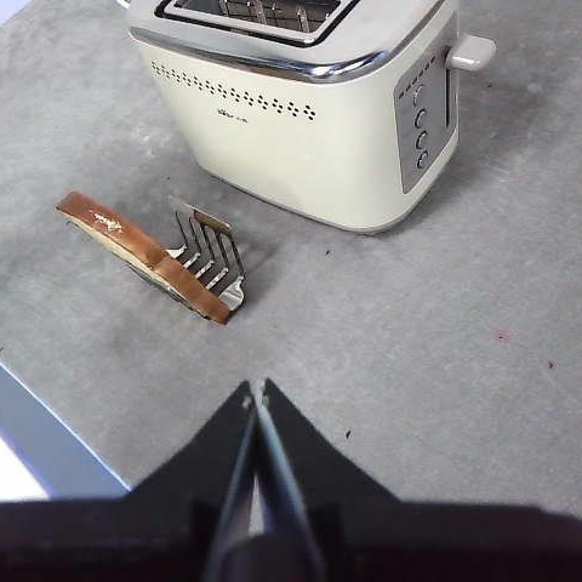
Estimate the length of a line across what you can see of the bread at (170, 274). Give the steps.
True size ~ 16.1 cm
Endpoints: (66, 195), (227, 317)
Size in pixels = sqrt((227 - 66)**2 + (317 - 195)**2) = 202 px
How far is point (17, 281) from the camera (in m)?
0.578
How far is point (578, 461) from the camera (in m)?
0.346
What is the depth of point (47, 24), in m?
0.869
